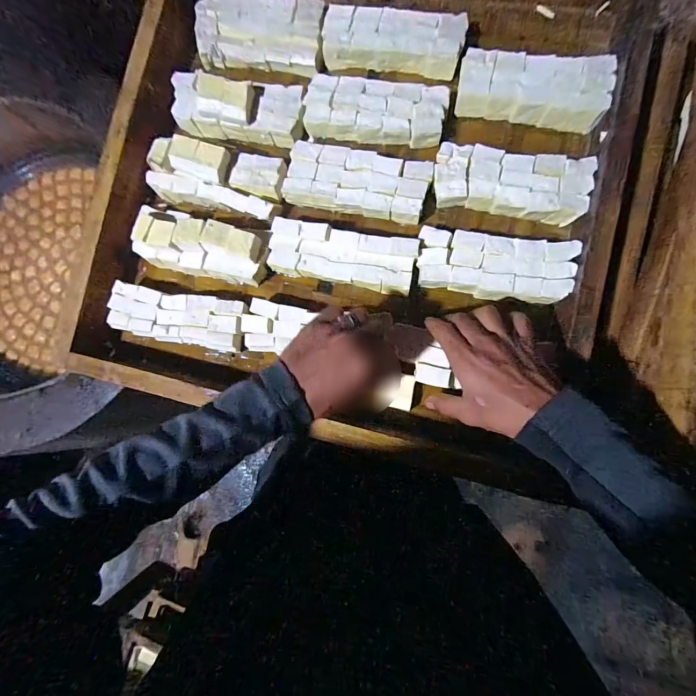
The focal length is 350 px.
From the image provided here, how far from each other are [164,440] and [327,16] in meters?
0.535

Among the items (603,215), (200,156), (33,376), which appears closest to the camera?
(603,215)

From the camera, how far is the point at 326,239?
0.404 meters

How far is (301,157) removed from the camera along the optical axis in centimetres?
42.5

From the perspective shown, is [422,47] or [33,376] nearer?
[422,47]

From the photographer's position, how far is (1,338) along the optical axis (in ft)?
3.652

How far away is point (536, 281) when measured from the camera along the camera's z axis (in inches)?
14.73

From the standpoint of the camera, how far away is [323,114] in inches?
16.89

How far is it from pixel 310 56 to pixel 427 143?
0.636 ft

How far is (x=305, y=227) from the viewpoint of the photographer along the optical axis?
0.407m

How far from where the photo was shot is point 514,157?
389 millimetres

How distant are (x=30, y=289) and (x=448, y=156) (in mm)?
1386

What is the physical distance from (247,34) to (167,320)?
1.281ft

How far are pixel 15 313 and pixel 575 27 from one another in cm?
160.0

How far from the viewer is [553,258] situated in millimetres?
377

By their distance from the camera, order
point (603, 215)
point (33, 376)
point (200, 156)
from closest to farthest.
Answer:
1. point (603, 215)
2. point (200, 156)
3. point (33, 376)

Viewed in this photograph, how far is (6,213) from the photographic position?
4.004 feet

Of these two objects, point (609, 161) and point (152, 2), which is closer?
point (609, 161)

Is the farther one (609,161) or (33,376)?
(33,376)

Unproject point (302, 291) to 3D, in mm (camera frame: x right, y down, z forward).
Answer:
(-59, -73, 448)

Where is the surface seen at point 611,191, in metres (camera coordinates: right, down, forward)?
(0.277, -0.164, 0.365)

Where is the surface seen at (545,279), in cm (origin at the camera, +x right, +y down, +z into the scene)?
(21.3, -7.4, 37.4)

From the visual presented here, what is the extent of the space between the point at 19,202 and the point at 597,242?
5.573 ft
